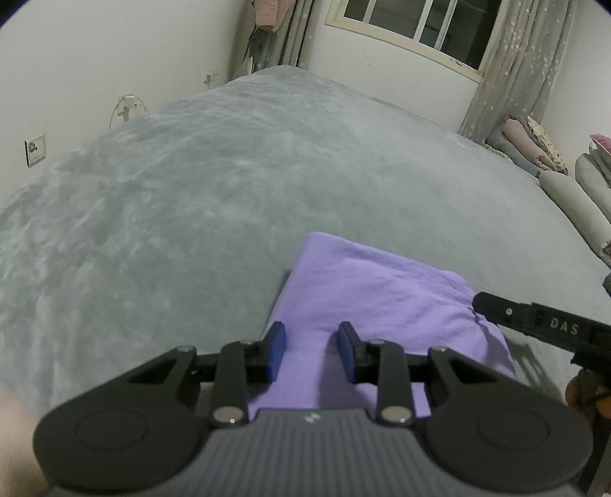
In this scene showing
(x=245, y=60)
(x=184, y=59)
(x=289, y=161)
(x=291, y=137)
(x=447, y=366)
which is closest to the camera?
(x=447, y=366)

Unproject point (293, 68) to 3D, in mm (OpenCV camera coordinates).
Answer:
(-92, -920, 1099)

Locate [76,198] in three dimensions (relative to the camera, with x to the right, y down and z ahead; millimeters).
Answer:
(-209, -57, 178)

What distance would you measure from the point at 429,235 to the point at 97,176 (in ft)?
1.207

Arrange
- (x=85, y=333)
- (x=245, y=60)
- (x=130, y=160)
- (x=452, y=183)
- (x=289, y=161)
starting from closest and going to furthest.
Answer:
(x=85, y=333), (x=130, y=160), (x=289, y=161), (x=452, y=183), (x=245, y=60)

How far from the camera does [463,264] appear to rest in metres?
0.288

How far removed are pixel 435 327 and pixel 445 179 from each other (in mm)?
433

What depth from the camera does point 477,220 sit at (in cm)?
39.9

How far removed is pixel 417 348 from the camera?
15.4 centimetres

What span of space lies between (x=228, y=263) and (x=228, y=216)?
0.054 metres

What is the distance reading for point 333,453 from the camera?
50 mm

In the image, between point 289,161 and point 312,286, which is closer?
point 312,286

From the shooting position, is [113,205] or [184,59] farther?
[184,59]

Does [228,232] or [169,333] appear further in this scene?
[228,232]

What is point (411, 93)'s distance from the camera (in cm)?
194.1

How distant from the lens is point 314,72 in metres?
1.930

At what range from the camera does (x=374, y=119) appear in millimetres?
727

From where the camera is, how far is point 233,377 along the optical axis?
0.260ft

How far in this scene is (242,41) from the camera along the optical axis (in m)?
1.668

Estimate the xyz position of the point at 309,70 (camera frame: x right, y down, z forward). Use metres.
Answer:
(-0.032, -1.581, 1.919)

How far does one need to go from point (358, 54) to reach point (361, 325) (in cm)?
239.8

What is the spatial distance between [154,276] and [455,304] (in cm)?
20.7

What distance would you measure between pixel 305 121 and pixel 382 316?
475 millimetres
